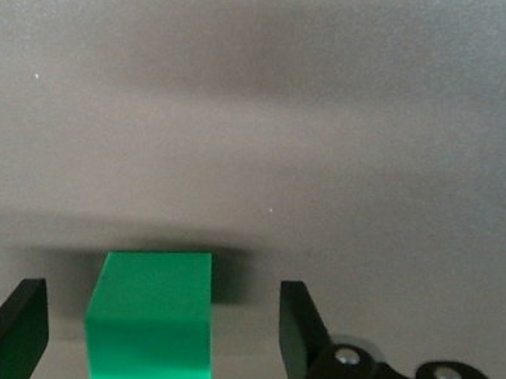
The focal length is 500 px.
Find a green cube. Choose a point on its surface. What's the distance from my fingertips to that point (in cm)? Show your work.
Where the fingertips would meet: pixel (162, 320), depth ≈ 16.4 cm
Green cube: pixel (152, 348), depth ≈ 13.7 cm
Ahead = object depth - fingertip depth = 13.7 - 16.4 = -2.7 cm
Right of the fingertips ≈ -0.1 cm
Down from the fingertips ≈ -0.3 cm
Distance = √(ahead² + right² + down²) = √((-2.7)² + (-0.1)² + (-0.3)²) = 2.7 cm
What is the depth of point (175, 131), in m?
0.155
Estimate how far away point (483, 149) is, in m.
0.153
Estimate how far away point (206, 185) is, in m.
0.159
